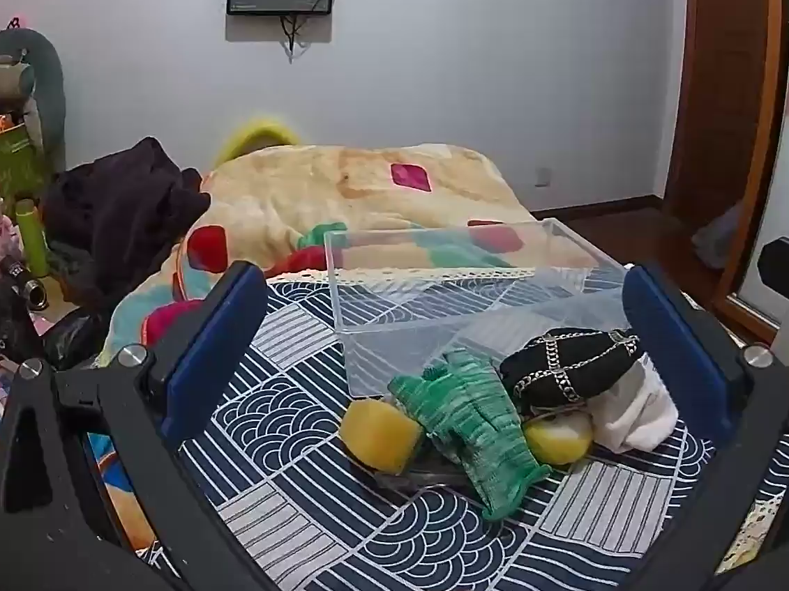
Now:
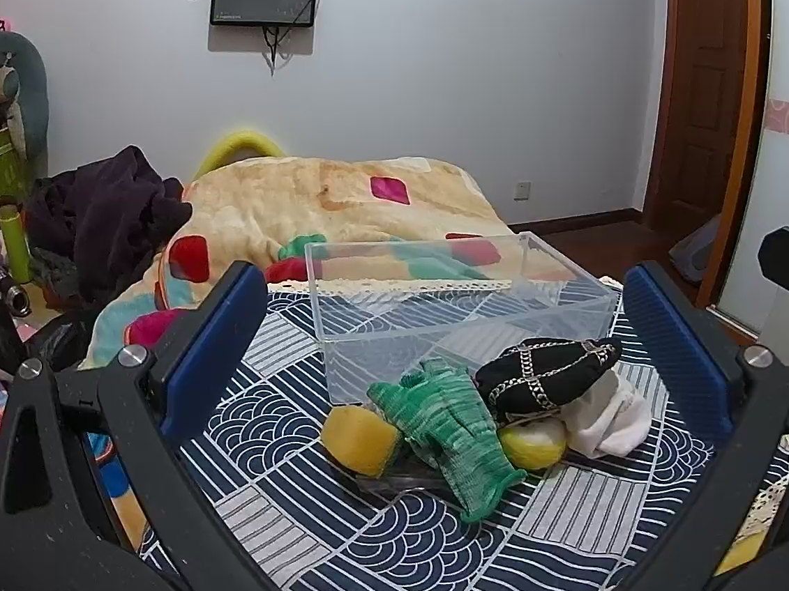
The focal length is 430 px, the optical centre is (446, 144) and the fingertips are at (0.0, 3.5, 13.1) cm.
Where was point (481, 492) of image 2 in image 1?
[505, 489]
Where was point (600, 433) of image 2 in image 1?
[627, 426]
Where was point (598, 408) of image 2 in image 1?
[626, 400]
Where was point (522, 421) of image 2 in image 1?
[548, 415]
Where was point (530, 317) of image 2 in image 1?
[555, 306]
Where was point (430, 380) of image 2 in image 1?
[453, 373]
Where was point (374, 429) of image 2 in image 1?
[394, 423]
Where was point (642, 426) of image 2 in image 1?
[668, 419]
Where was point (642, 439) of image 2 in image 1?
[669, 433]
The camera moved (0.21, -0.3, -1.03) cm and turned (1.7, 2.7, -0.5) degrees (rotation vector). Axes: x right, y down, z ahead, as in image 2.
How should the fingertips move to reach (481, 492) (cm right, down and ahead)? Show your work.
Match in image 1: (505, 489)
Lens distortion: too large to triangulate
Estimated depth ~ 18.2 cm
Right of the camera ~ 2.0 cm
Down from the camera ~ 19.6 cm
From the fingertips = (right, down, depth) - fingertips = (2.0, 19.6, 18.2) - (0.0, 3.5, 13.1) = (2.0, 16.1, 5.1) cm
Is that point where the fingertips would close? no
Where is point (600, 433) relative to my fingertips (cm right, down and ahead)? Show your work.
Match in image 1: (627, 426)
Lens distortion: too large to triangulate
Estimated depth ~ 22.4 cm
Right of the camera ~ 10.3 cm
Down from the camera ~ 19.2 cm
From the fingertips = (right, down, depth) - fingertips = (10.3, 19.2, 22.4) - (0.0, 3.5, 13.1) = (10.3, 15.7, 9.3) cm
Is that point where the fingertips would close? no
